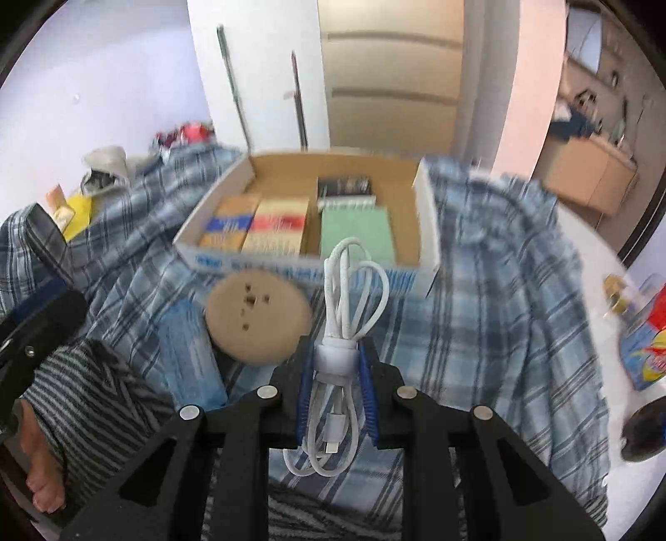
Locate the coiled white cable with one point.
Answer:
(348, 291)

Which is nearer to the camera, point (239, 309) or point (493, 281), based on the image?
point (239, 309)

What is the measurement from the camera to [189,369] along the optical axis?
0.462 ft

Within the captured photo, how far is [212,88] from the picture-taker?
1.201m

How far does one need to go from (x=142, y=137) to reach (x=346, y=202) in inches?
117.50

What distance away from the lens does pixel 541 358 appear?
0.484ft

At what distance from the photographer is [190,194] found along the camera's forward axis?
314 millimetres

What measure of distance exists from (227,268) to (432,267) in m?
0.178

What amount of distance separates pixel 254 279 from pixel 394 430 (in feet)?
0.534

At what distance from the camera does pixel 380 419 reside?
69 mm

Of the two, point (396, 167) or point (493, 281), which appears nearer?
point (493, 281)

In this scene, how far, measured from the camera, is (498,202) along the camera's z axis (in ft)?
0.815

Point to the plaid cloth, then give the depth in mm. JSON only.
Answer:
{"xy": [500, 312], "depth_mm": 197}

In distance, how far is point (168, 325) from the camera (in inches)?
6.25

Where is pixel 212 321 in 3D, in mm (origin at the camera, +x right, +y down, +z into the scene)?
(-85, 30, 165)

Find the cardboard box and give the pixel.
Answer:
[427, 217]

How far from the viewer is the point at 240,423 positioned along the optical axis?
0.201ft

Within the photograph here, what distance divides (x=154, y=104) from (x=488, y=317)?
3304 millimetres

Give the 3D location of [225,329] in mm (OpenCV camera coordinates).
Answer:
(-74, 36, 164)

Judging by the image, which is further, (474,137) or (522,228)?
(474,137)
